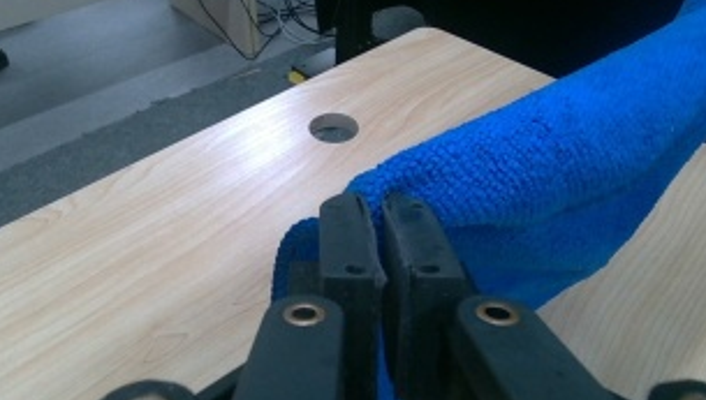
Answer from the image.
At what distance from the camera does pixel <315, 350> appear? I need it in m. 0.064 metres.
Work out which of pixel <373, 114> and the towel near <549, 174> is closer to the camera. The towel near <549, 174> is nearer.
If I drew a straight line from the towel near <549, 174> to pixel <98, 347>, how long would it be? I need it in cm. My estimate is 30.6 centimetres.
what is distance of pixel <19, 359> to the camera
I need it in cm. It's 31.0 centimetres away.
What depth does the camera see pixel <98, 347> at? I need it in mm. Somewhere near 320 millimetres.
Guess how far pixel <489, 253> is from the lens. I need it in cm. Looks like 15.8 centimetres.
